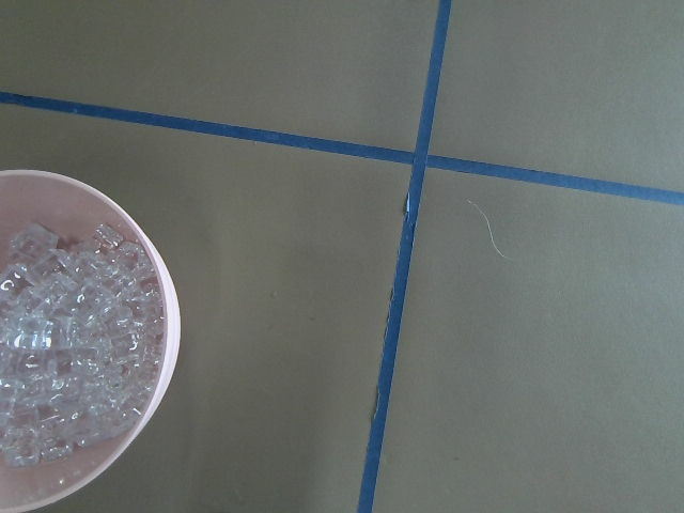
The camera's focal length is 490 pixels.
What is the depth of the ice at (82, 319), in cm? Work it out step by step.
Real size ≈ 14.4 cm
Edges: (82, 241), (82, 447)
Apparent size = 447 − 241 = 206 px
Depth = focal length × real size / apparent size = 490 × 14.4 / 206 = 34.3 cm
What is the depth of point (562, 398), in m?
0.366
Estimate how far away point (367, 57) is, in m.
0.411
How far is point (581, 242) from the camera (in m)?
0.382
